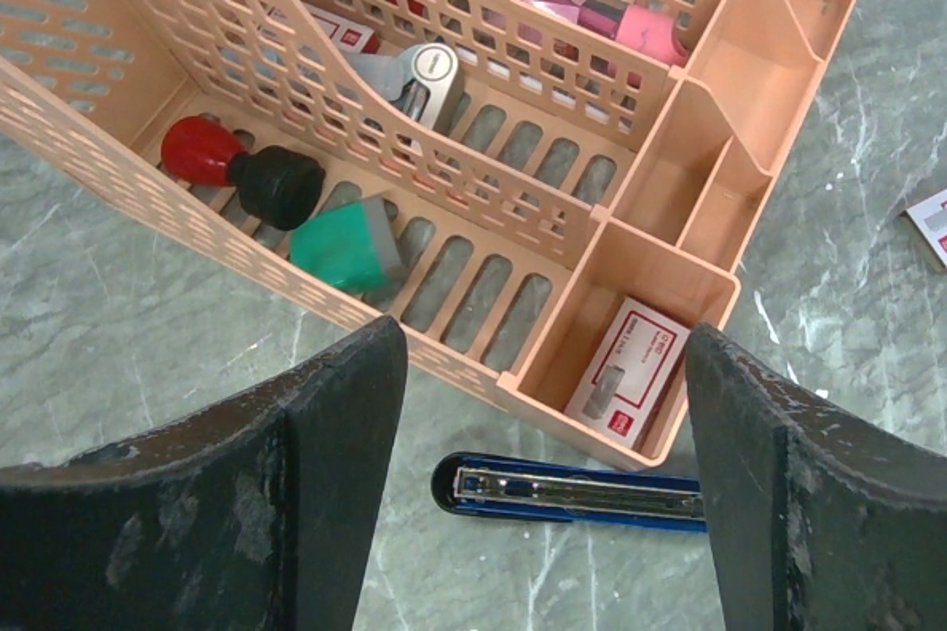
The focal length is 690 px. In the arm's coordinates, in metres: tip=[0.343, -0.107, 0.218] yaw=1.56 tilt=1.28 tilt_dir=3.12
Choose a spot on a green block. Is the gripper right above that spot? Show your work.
Green block: at (345, 246)
Spot straight below the gripper: (545, 425)
Gap right in the image: about -0.103 m
Gap up in the image: about 0.093 m
Image right, in the arm's axes = (cos(yaw), sin(yaw)) = (cos(1.56), sin(1.56)) = (0.011, 1.000)
Image up, in the arm's axes = (-sin(yaw), cos(yaw)) = (-1.000, 0.011)
Move = gap right * image right + gap up * image up = -0.103 * (0.011, 1.000) + 0.093 * (-1.000, 0.011) = (-0.094, -0.102) m
Target = tip + move = (0.343, -0.107) + (-0.094, -0.102) = (0.249, -0.209) m
Length of the move = sqrt((-0.094)^2 + (-0.102)^2) = 0.139 m
Lined up (within 0.02 m)? 0.139 >= 0.02, so no
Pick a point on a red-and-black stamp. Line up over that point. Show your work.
Red-and-black stamp: at (241, 169)
Spot straight below the gripper: (545, 425)
Gap right in the image: about -0.156 m
Gap up in the image: about 0.128 m
Image right, in the arm's axes = (cos(yaw), sin(yaw)) = (cos(1.56), sin(1.56)) = (0.011, 1.000)
Image up, in the arm's axes = (-sin(yaw), cos(yaw)) = (-1.000, 0.011)
Move = gap right * image right + gap up * image up = -0.156 * (0.011, 1.000) + 0.128 * (-1.000, 0.011) = (-0.130, -0.155) m
Target = tip + move = (0.343, -0.107) + (-0.130, -0.155) = (0.213, -0.262) m
Length of the move = sqrt((-0.130)^2 + (-0.155)^2) = 0.202 m
Lined up before the move (within 0.02 m)? 0.202 >= 0.02, so no
